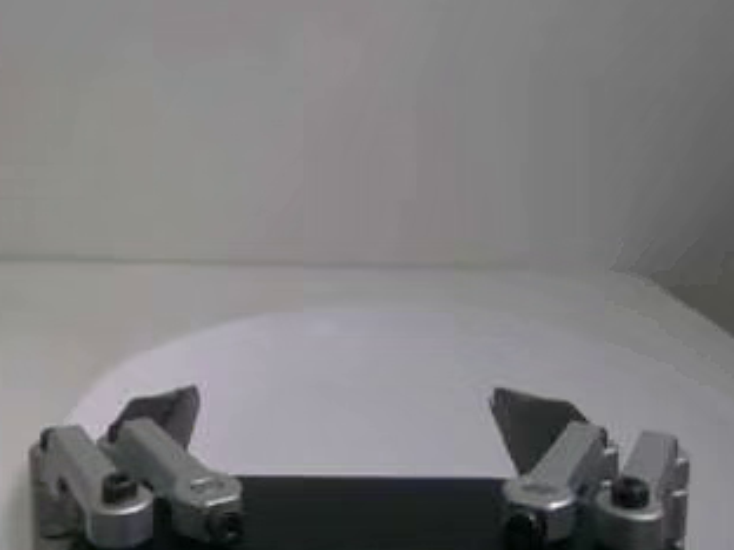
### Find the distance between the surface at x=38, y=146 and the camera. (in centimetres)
69.2 centimetres

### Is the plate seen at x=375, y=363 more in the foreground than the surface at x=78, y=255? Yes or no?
yes

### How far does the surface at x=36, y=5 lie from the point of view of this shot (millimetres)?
657 millimetres

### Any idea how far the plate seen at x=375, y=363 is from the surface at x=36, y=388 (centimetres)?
20.7 centimetres

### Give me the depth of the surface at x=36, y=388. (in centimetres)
45.4 centimetres

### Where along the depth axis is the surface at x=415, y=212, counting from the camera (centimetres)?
74.1 centimetres

